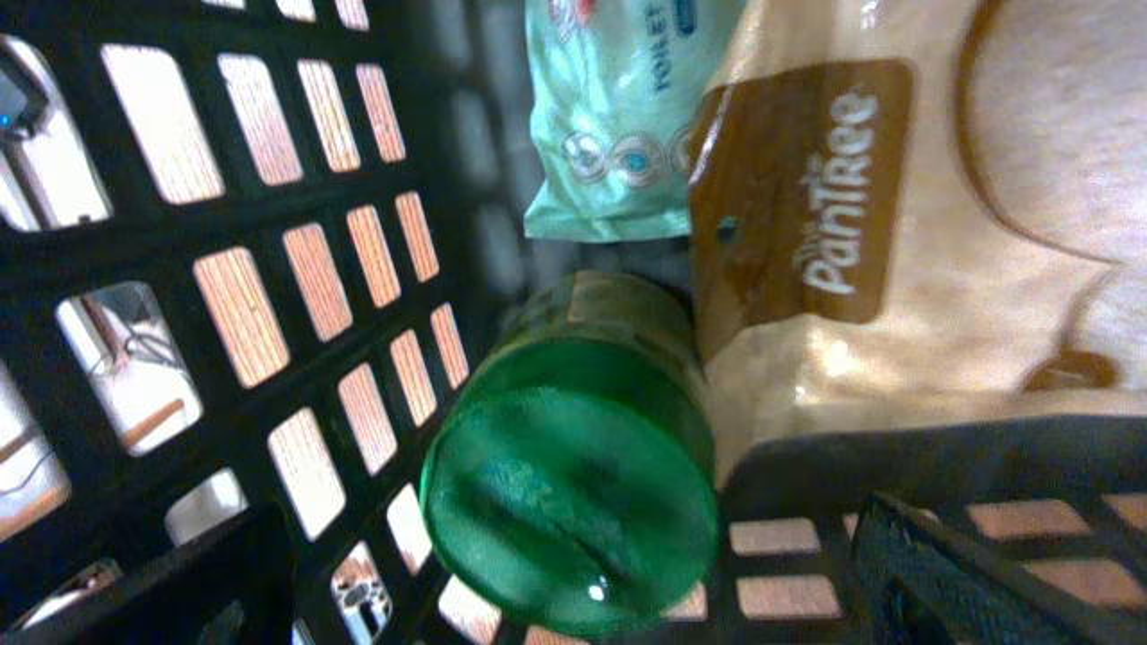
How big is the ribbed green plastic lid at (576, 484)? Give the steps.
True size ≈ 6.1 cm
Edges: (461, 401), (702, 576)
Size in the image = √((702 − 461)² + (576 − 401)²) = 298 px
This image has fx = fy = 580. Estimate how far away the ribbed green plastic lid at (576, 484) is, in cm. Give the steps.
Distance from the camera = focal length × true size / size in the image = 580 × 6.1 / 298 = 11.9 cm
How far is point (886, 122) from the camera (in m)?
0.14
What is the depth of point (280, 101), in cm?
12.2
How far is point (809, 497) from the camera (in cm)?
18.5
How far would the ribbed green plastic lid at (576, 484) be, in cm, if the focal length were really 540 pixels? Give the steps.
Distance from the camera = focal length × true size / size in the image = 540 × 6.1 / 298 = 11.1 cm
